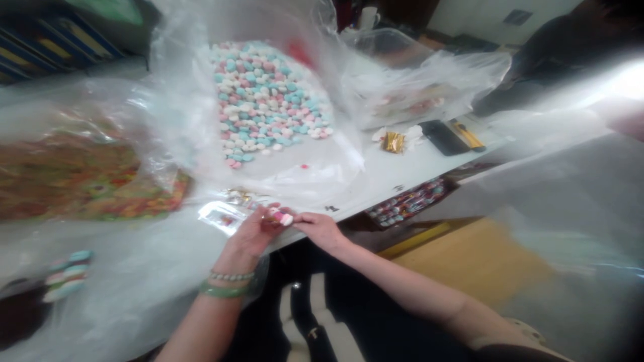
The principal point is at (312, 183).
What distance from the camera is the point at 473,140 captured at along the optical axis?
0.47m

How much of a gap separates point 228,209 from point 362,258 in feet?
1.09

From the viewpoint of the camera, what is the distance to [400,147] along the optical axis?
467 millimetres

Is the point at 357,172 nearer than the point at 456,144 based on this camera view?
Yes

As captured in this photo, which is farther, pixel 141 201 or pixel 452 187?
pixel 452 187

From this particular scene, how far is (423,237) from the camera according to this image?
0.58 metres

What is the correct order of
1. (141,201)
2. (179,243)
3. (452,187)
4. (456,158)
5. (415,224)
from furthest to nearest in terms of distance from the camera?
(415,224) > (452,187) > (456,158) > (141,201) > (179,243)

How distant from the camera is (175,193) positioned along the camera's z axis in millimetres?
402

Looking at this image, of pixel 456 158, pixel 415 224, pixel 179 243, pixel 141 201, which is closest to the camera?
pixel 179 243

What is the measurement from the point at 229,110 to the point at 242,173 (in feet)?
0.78

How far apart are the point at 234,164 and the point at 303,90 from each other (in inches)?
14.17

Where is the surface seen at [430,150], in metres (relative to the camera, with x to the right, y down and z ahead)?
(0.351, -0.131, 0.477)

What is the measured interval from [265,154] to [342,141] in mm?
234

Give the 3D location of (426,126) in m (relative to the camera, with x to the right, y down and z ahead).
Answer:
(0.354, -0.235, 0.496)

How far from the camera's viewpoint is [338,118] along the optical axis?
49.0 centimetres

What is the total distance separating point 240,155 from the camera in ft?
1.52

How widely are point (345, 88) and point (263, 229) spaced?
562 millimetres

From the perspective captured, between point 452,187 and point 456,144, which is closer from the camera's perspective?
point 456,144

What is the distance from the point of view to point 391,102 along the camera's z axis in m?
0.47

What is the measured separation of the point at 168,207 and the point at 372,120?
637 mm

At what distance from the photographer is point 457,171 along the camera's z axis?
675 millimetres

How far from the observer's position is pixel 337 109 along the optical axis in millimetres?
489

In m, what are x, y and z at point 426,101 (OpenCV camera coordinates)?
(0.320, -0.306, 0.450)
